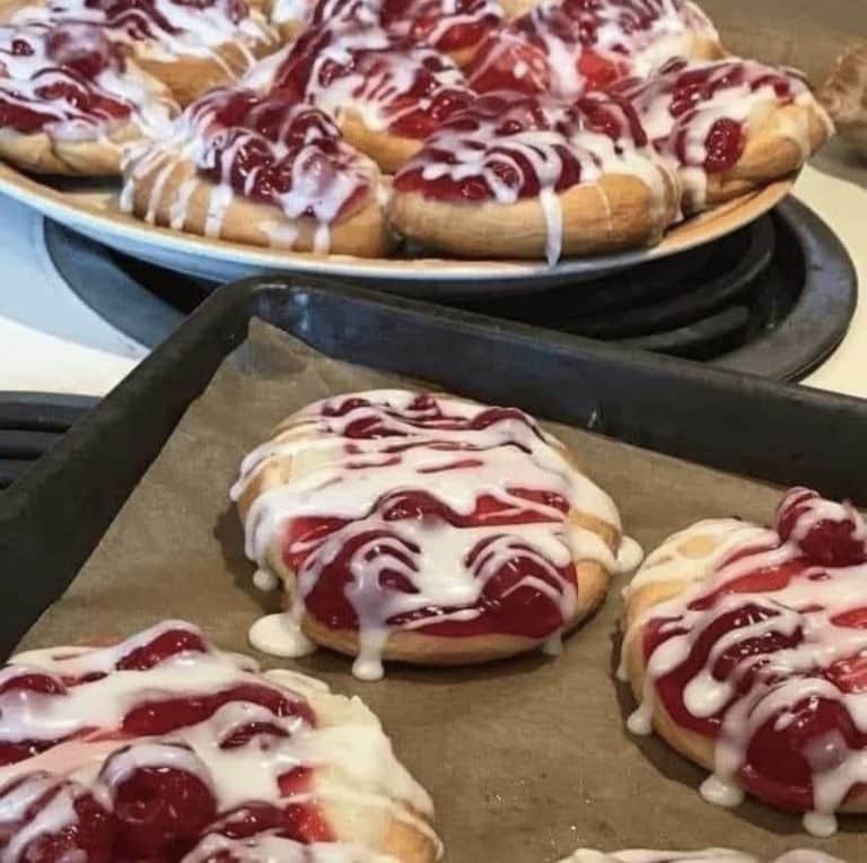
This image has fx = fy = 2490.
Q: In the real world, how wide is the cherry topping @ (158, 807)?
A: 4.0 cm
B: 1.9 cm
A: B: 1.9 cm
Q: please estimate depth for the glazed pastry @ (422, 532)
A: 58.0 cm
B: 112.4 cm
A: A: 58.0 cm
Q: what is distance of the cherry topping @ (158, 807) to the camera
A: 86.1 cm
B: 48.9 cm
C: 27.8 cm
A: B: 48.9 cm
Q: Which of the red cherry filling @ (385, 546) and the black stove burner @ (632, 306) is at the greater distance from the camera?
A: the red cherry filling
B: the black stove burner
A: B: the black stove burner
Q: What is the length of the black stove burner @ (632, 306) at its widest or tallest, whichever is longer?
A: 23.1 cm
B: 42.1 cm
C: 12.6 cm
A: A: 23.1 cm
